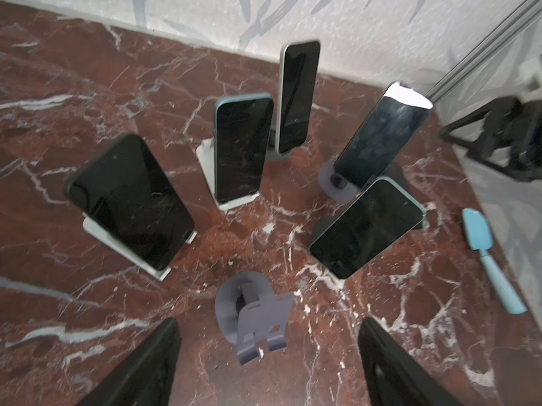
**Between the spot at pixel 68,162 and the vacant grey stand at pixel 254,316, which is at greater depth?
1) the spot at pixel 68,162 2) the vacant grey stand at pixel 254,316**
1

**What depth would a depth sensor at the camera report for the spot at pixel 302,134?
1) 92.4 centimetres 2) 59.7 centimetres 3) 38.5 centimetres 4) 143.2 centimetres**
3

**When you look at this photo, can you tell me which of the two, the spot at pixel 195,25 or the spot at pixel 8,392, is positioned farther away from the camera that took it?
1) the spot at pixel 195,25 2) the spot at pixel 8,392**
1

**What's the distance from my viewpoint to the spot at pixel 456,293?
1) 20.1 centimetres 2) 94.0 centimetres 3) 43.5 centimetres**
3

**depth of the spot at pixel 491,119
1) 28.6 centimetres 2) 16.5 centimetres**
1

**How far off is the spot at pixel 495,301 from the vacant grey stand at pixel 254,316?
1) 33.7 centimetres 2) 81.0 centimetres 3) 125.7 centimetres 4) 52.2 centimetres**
4

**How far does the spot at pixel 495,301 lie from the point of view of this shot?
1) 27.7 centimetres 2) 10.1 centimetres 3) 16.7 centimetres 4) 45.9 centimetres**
4

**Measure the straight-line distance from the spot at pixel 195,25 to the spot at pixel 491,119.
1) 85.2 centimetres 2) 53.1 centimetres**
2

